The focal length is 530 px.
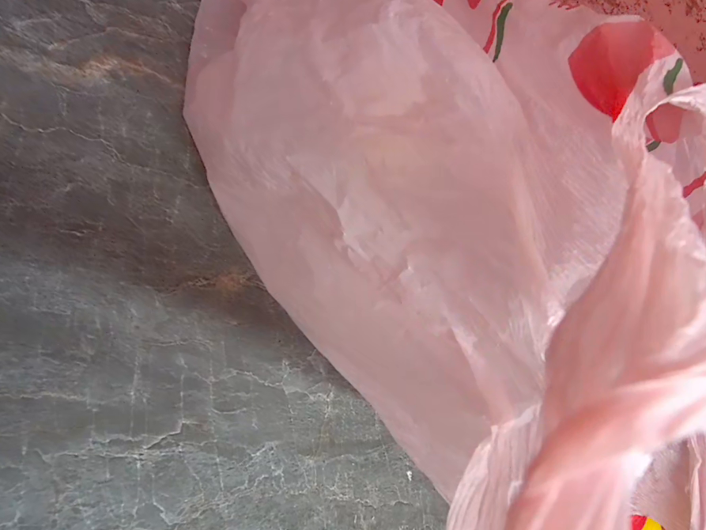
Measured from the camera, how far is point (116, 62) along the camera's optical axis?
0.295 m

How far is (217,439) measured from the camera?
0.270 metres

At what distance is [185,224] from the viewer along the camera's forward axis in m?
0.293

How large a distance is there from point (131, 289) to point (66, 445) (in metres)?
0.069

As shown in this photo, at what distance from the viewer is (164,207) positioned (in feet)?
0.946

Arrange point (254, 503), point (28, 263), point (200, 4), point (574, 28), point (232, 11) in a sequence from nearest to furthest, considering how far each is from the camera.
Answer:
point (574, 28) → point (28, 263) → point (254, 503) → point (232, 11) → point (200, 4)

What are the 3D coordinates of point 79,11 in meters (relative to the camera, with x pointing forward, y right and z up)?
(0.290, -0.130, 0.114)

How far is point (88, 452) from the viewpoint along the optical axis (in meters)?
0.234

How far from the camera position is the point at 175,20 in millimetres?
326

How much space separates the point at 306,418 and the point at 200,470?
0.213 ft

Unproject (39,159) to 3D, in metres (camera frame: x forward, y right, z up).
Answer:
(0.258, -0.133, 0.042)

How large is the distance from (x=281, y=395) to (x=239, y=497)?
0.054 meters

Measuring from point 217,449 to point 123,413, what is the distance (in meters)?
0.046

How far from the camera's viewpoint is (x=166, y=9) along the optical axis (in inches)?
12.74

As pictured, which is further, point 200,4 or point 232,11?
point 200,4

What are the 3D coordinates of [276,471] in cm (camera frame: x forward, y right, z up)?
(28.4, -3.9, -10.3)

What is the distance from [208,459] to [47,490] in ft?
0.213

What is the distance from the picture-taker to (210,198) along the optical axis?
1.006 feet

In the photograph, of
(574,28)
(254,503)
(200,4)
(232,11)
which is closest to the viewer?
(574,28)

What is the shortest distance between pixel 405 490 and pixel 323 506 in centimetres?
6.4

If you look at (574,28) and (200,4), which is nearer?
(574,28)

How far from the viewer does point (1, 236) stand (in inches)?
9.41
